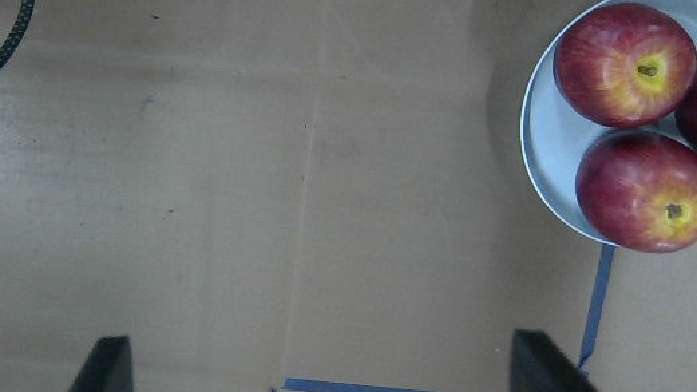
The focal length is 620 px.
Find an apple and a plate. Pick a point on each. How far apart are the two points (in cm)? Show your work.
Apple: pixel (624, 60), depth ≈ 37.4 cm
Plate: pixel (558, 134), depth ≈ 44.8 cm
Gap across the image ≈ 4.7 cm
Depth gap = 44.8 - 37.4 = 7.4 cm
Straight-line distance = sqrt(gap across the image^2 + depth gap^2) = sqrt(4.7^2 + 7.4^2) = 8.8 cm
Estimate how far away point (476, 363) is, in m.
0.482
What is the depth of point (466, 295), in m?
0.472
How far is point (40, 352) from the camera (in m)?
0.478
